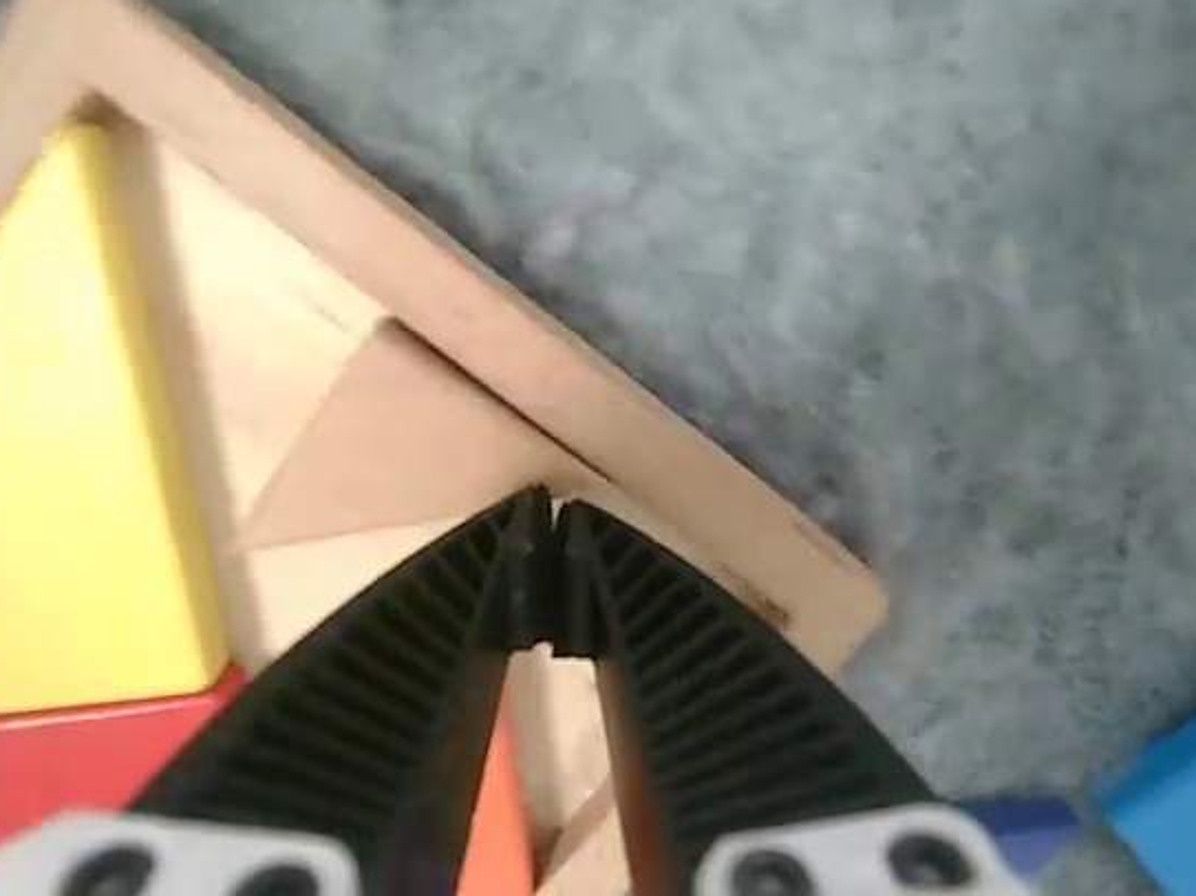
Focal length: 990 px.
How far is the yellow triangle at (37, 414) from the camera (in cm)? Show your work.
True size ≈ 6.4 cm
Edges: (15, 196), (67, 708)
Size in pixels = √((67 - 15)² + (708 - 196)²) = 515 px
Depth = focal length · true size / size in pixels = 990 · 6.4 / 515 = 12.3 cm
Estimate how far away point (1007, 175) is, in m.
0.123
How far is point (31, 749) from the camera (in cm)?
12.6
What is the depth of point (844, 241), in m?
0.124
